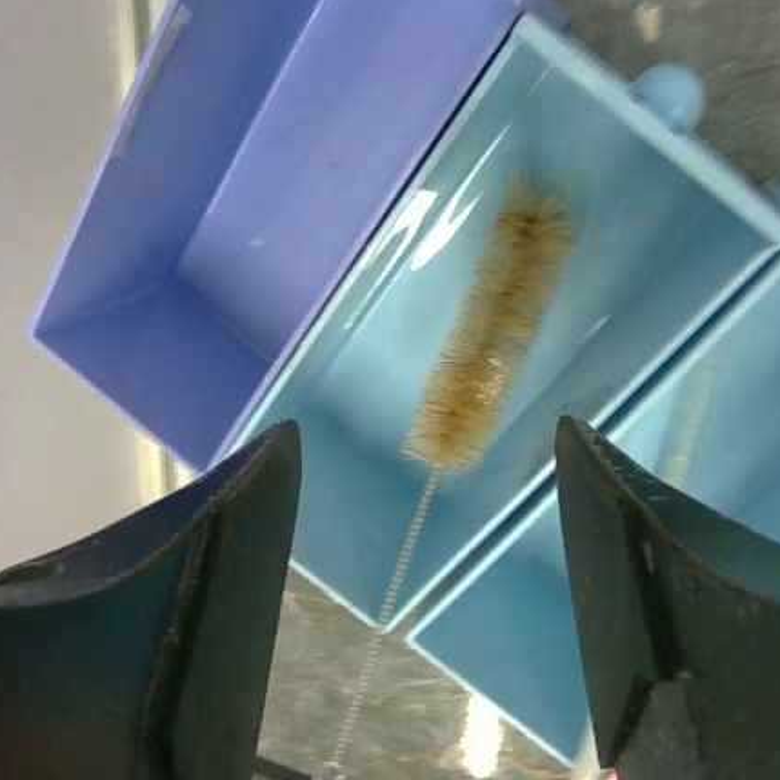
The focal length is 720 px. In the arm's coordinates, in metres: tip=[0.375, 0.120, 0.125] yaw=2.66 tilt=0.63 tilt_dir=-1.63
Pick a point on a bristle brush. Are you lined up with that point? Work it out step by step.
Bristle brush: pixel (490, 326)
Going straight down, the gripper lands at: (501, 331)
Error right in the picture ~ -0.004 m
Error up in the picture ~ 0.001 m
Picture right, in the arm's axes = (cos(yaw), sin(yaw)) = (cos(2.66), sin(2.66)) = (-0.886, 0.463)
Picture up, in the arm's axes = (-sin(yaw), cos(yaw)) = (-0.463, -0.886)
Move = error right * picture right + error up * picture up = -0.004 * (-0.886, 0.463) + 0.001 * (-0.463, -0.886) = (0.003, -0.003) m
New position = tip + move = (0.375, 0.120) + (0.003, -0.003) = (0.378, 0.117) m
Length of the move = sqrt(0.003**2 + (-0.003)**2) = 0.004 m
Lined up (within 0.02 m)? 0.004 < 0.02, so yes
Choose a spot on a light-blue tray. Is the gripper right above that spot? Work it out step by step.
Light-blue tray: pixel (617, 299)
Going straight down, the gripper lands at: (501, 331)
Error right in the picture ~ 0.032 m
Error up in the picture ~ 0.005 m
Picture right, in the arm's axes = (cos(yaw), sin(yaw)) = (cos(2.66), sin(2.66)) = (-0.886, 0.463)
Picture up, in the arm's axes = (-sin(yaw), cos(yaw)) = (-0.463, -0.886)
Move = error right * picture right + error up * picture up = 0.032 * (-0.886, 0.463) + 0.005 * (-0.463, -0.886) = (-0.031, 0.010) m
New position = tip + move = (0.375, 0.120) + (-0.031, 0.010) = (0.344, 0.130) m
Length of the move = sqrt((-0.031)**2 + 0.010**2) = 0.033 m
Lined up (within 0.02 m)? 0.033 >= 0.02, so no
